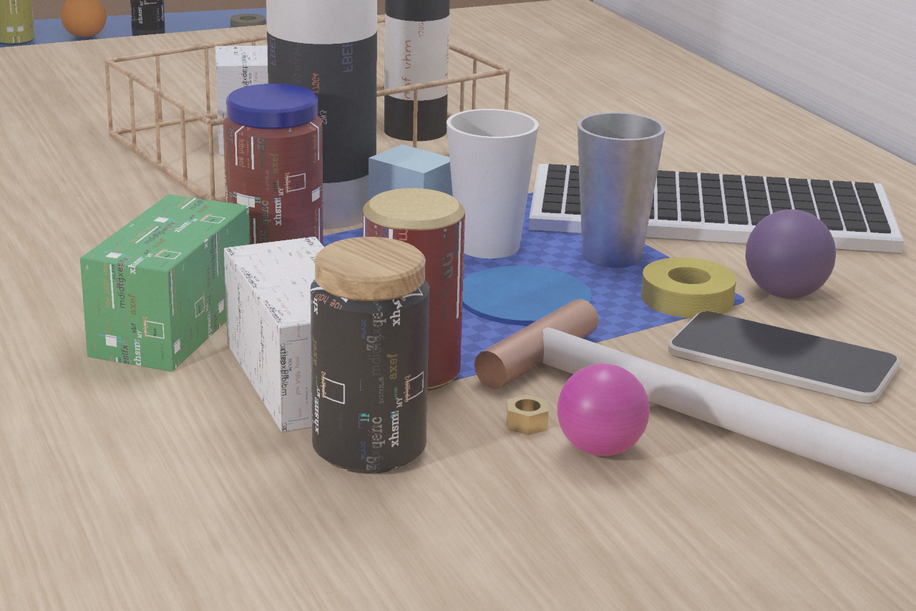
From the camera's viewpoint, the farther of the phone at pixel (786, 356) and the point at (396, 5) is the point at (396, 5).
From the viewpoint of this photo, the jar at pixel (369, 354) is 37.6 in away.
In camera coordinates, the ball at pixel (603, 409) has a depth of 38.9 in.
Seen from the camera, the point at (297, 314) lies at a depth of 40.3 in.
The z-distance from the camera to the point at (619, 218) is 49.9 in.
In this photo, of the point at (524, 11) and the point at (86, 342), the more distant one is the point at (524, 11).
